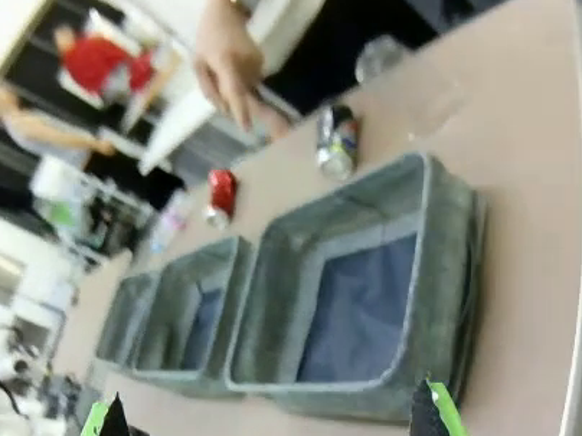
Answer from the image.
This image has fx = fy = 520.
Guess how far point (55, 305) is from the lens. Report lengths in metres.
about 6.16 m
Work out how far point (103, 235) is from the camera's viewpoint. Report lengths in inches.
about 228 in
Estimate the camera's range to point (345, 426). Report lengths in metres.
about 0.51 m
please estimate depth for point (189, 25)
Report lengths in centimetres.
about 91 cm
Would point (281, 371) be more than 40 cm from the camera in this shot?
yes
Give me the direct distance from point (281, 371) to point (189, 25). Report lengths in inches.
about 25 in
